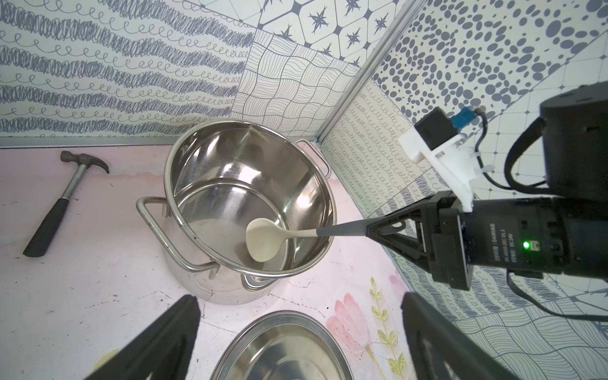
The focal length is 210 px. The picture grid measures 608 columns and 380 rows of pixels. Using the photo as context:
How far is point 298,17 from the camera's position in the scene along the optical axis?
450 mm

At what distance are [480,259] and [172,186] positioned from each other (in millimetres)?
338

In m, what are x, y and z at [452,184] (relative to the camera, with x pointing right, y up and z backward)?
(0.140, 0.001, -0.196)

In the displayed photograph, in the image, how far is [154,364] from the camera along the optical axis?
68 mm

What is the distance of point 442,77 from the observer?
548 mm

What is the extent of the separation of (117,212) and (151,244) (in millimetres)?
76

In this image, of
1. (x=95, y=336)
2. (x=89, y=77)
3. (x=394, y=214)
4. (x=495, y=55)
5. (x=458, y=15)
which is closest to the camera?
(x=394, y=214)

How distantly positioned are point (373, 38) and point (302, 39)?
0.800 feet

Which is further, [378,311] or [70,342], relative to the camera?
[378,311]

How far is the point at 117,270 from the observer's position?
31.4 centimetres

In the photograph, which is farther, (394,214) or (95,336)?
(95,336)

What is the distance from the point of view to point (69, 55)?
1.030 ft

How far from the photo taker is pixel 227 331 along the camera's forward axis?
0.34m

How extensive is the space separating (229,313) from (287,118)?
52.3 centimetres

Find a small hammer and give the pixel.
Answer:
[62, 203]

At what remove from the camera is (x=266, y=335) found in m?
0.36

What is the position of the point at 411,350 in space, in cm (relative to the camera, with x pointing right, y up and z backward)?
(4.8, -6.7, -9.2)

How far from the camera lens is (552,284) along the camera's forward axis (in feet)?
1.48
